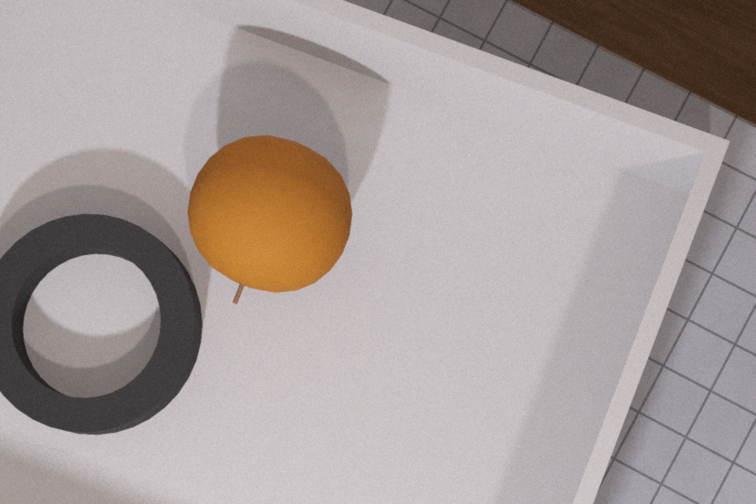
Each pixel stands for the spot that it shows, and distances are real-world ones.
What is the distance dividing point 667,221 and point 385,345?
15.6 centimetres

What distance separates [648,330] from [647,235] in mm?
132

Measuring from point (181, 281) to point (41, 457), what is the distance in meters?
0.117

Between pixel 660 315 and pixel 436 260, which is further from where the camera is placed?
pixel 436 260

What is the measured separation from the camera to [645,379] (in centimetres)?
108.3

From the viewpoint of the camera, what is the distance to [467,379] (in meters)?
1.087

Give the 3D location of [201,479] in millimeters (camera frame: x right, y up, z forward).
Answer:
(-89, -115, 1091)

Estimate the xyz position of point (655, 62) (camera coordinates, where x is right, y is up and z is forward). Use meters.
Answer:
(0.235, 0.160, 1.822)

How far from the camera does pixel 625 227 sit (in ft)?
3.582

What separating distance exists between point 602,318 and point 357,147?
0.153 m

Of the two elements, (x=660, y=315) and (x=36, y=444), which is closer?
(x=660, y=315)

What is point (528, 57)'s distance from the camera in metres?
1.111

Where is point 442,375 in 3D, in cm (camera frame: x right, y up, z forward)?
(3.2, -6.2, 108.9)

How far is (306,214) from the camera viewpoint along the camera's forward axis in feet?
3.380

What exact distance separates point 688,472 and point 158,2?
36.5cm

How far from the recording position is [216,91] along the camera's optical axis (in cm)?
111.8

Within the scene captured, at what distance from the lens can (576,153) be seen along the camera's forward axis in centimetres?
109.9

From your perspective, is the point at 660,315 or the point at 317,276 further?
the point at 317,276

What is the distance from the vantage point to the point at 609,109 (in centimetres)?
98.2

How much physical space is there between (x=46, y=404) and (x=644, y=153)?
1.056 feet

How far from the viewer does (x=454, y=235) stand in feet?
3.602
